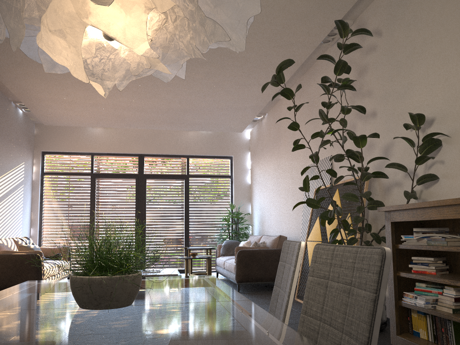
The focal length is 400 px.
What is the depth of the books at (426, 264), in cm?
328.0
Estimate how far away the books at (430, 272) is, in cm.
326.2
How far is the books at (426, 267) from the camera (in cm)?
327.0
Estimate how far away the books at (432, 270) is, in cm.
326.3
